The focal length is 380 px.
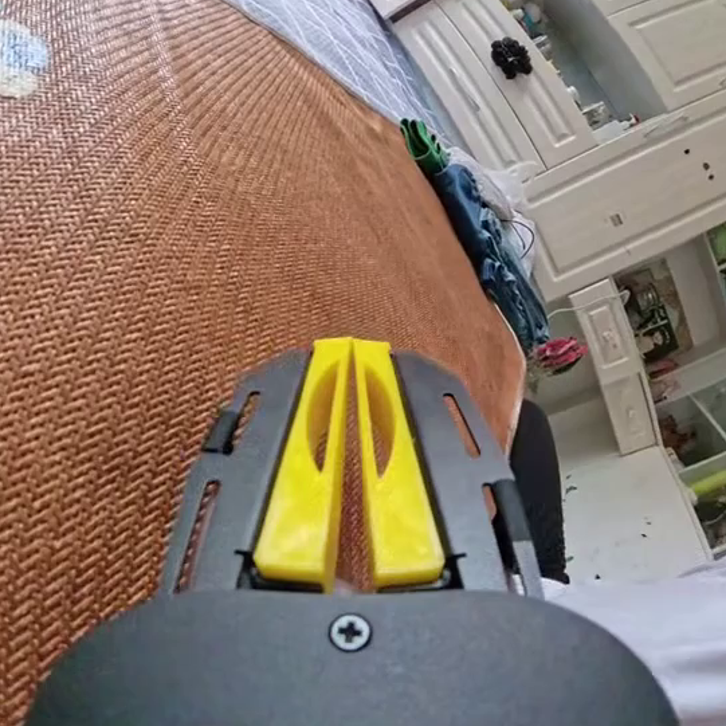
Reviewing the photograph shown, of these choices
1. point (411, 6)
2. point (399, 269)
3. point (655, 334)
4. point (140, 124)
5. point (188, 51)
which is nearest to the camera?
point (140, 124)

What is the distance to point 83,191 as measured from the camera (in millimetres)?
146

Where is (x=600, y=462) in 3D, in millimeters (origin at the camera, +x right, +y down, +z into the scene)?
(1382, 590, 1911)

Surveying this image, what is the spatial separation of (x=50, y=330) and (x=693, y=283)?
3.064m

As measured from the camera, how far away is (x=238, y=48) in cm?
33.3

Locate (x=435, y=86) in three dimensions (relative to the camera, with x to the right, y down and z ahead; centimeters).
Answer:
(37.3, -138.7, 157.2)

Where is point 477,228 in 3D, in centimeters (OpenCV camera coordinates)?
(30.0, -34.8, 92.1)

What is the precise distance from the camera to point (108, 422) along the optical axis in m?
0.131

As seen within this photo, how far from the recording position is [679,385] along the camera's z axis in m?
2.091

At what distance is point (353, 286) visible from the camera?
0.357 meters

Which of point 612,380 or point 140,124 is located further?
point 612,380

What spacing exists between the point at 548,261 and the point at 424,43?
51.70 inches

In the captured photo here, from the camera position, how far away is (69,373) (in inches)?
4.81

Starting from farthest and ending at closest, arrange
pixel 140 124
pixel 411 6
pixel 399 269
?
pixel 411 6
pixel 399 269
pixel 140 124

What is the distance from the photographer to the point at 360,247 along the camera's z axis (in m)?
0.403

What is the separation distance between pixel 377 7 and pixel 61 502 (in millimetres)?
2454

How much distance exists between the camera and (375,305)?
1.256ft

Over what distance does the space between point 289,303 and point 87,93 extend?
199 millimetres

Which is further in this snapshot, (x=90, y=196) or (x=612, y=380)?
(x=612, y=380)

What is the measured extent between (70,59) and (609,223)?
1.980m

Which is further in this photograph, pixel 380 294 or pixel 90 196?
pixel 380 294

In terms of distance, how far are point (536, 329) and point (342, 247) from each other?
933 mm

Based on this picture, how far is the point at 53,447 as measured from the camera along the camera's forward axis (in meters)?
0.108
